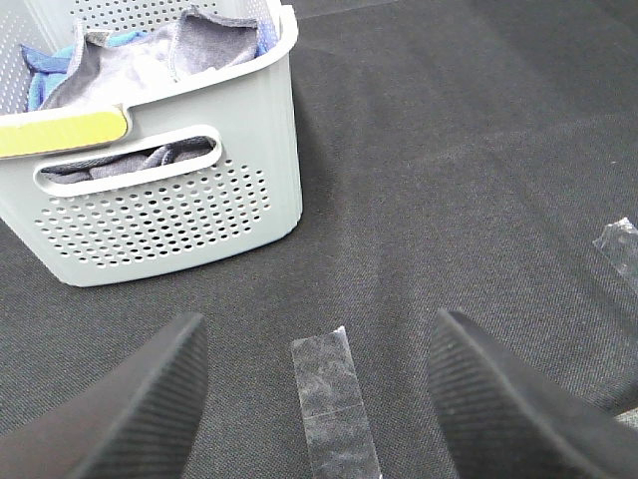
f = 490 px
[INFO] closer: the spot at [118, 233] or the cloth at [39, 92]: the spot at [118, 233]
[INFO] sensor-to-hole-dotted basket at [179, 220] distance: 384mm
[INFO] farther from lens, the spot at [103, 26] or the towel at [204, 41]: the spot at [103, 26]
